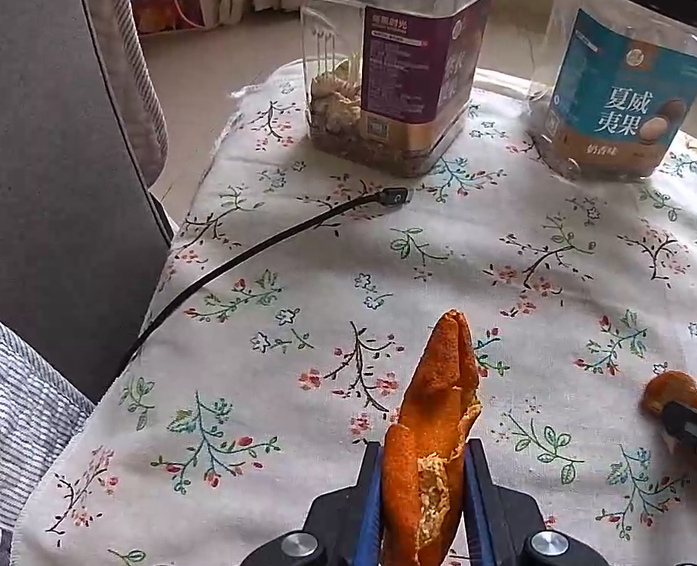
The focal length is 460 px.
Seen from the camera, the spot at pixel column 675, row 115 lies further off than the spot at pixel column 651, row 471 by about 7 centimeters.
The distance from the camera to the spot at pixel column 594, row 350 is 22 centimeters.
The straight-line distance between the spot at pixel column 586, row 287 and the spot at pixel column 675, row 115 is 15 centimeters.
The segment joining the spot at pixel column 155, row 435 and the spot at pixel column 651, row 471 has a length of 24 centimeters.
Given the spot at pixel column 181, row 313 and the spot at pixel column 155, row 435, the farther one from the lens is the spot at pixel column 181, row 313.
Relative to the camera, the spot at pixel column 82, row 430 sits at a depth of 22 centimeters.
